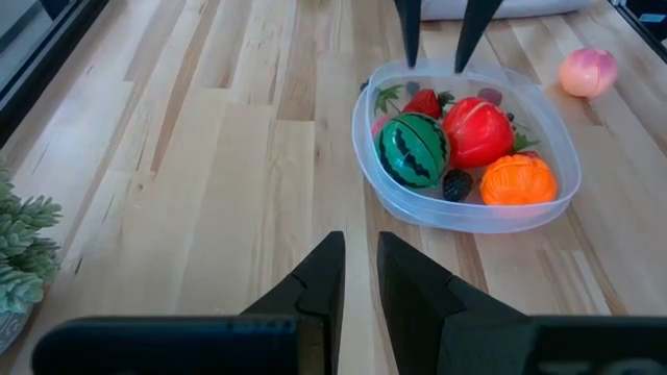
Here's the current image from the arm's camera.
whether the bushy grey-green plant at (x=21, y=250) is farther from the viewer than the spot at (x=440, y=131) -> No
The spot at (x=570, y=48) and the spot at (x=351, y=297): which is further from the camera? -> The spot at (x=570, y=48)
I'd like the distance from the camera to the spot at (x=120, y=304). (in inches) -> 9.0 inches
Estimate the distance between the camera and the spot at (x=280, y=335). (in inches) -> 1.4 inches
